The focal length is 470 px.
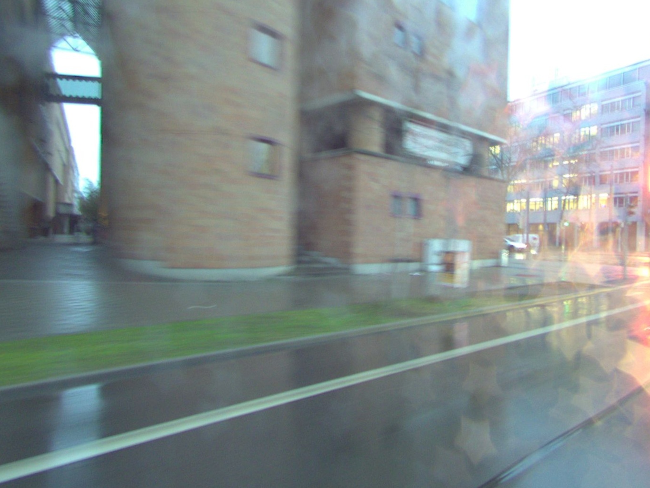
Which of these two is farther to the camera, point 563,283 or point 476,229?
point 476,229

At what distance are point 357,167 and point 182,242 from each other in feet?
23.4

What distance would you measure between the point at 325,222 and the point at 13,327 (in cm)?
1273

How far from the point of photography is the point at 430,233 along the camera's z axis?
67.8 feet

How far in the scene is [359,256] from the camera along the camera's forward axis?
17537mm

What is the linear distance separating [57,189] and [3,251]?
60.3 meters

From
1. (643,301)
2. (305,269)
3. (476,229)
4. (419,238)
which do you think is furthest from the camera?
(476,229)

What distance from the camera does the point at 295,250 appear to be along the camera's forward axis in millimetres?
19610

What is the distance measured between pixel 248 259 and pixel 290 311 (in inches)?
198

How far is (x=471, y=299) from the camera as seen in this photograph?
12073 mm

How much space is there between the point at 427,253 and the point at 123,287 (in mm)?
13082

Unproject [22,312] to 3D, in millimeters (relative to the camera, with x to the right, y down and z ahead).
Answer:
(-5099, 1118, 7784)

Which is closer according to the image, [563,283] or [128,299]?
[128,299]

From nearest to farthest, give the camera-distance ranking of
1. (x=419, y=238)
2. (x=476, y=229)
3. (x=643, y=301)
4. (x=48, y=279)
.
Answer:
1. (x=48, y=279)
2. (x=643, y=301)
3. (x=419, y=238)
4. (x=476, y=229)

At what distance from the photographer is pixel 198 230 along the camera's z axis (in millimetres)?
13457

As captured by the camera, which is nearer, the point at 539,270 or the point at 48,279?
the point at 48,279

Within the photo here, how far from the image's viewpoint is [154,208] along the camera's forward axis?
13531 mm

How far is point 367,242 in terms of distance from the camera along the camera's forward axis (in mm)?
17802

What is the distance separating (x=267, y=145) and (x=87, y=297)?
8990 mm

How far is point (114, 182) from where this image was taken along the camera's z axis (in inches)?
578

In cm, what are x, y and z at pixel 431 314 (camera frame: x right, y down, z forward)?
(211, 136, 944)

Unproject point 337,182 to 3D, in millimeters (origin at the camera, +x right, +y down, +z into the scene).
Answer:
(476, -2259, 18013)

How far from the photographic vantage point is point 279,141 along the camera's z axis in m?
14.9
